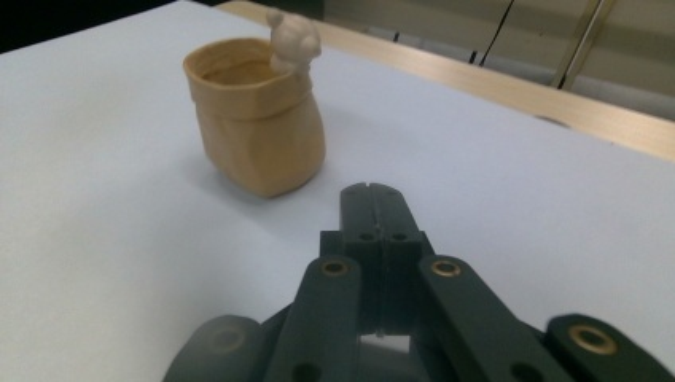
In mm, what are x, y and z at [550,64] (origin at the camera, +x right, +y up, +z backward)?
(774, 457, -1247)

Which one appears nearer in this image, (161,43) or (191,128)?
(191,128)

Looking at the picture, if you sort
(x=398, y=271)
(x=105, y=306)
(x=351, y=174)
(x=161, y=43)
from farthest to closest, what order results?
(x=161, y=43)
(x=351, y=174)
(x=105, y=306)
(x=398, y=271)

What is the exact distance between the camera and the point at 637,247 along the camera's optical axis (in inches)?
7.62

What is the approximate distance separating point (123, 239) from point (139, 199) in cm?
3.4

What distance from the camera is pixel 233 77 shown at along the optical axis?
237 mm

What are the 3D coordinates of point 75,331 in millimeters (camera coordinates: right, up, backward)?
(-128, -70, -168)

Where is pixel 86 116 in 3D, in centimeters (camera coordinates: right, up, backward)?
(-22.5, 6.6, -30.9)

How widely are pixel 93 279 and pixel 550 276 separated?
0.814 ft

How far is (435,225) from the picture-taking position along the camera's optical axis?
8.27 inches

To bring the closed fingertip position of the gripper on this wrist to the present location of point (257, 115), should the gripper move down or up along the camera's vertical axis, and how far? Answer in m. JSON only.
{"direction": "up", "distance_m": 0.047}

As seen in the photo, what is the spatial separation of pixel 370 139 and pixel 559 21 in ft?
4.09

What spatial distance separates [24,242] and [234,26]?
13.95 inches

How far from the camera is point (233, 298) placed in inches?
7.06

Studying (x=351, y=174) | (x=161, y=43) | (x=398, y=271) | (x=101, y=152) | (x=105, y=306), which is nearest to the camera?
(x=398, y=271)

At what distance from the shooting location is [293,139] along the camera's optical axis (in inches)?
8.20

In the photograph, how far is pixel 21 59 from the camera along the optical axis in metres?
0.40

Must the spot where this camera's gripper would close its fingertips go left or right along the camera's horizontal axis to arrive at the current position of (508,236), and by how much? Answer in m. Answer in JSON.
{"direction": "right", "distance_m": 0.092}

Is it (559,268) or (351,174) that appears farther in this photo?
(351,174)

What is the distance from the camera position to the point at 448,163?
251 millimetres

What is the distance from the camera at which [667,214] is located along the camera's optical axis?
0.21 meters

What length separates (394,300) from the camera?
0.241 ft

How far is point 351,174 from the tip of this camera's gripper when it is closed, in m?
0.13

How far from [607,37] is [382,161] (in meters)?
1.27

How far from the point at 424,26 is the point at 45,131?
1454 mm

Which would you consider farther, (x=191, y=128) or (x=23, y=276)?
(x=191, y=128)

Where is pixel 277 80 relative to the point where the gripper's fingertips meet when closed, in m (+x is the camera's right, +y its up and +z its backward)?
(-0.040, 0.065, -0.071)
